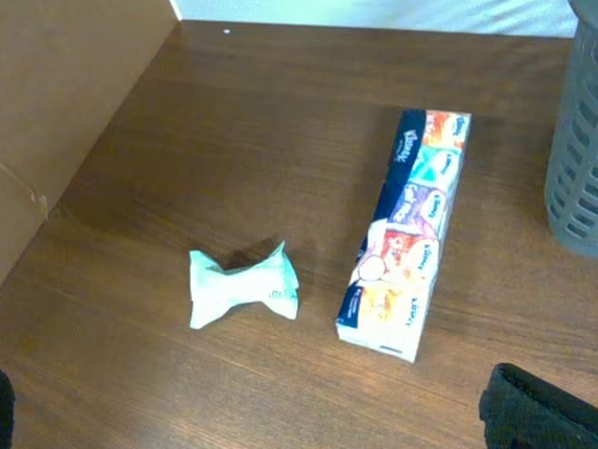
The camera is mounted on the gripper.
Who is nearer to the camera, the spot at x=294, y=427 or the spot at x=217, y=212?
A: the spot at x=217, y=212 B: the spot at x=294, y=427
B
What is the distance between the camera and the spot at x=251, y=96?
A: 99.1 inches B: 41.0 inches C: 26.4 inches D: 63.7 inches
C
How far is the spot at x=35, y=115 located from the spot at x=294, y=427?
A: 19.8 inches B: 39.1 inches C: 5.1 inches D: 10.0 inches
A
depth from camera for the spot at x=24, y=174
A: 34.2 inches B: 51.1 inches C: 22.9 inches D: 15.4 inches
C
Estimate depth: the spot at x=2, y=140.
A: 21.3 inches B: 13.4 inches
A
